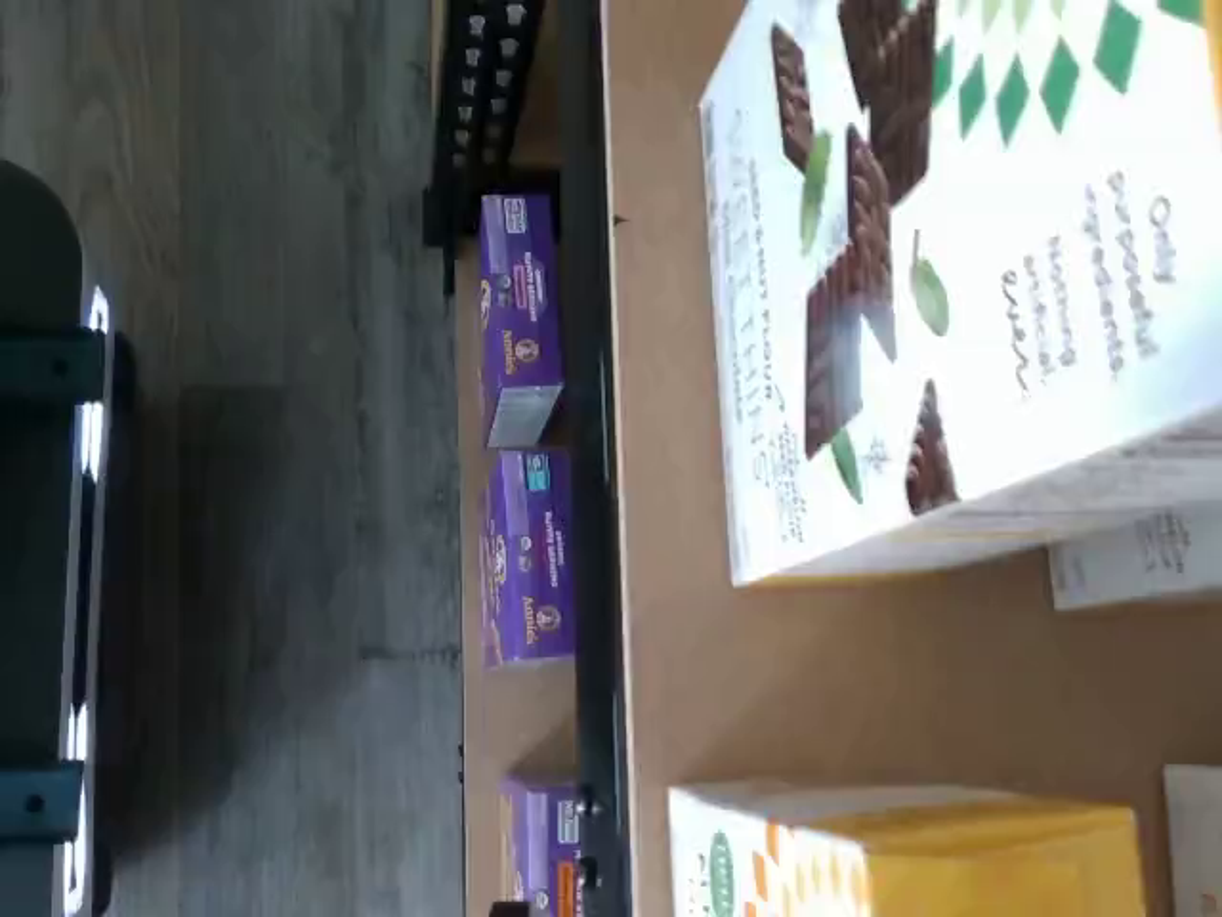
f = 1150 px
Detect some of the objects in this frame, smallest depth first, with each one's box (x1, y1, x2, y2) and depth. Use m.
white snack box: [701, 0, 1222, 585], 0.158 m
yellow and white box: [668, 783, 1146, 917], 0.227 m
white snack box: [668, 781, 1006, 917], 0.246 m
white snack box: [1048, 506, 1222, 611], 0.278 m
purple box: [500, 779, 582, 917], 0.718 m
purple box: [479, 449, 575, 667], 0.751 m
purple box: [479, 195, 563, 447], 0.778 m

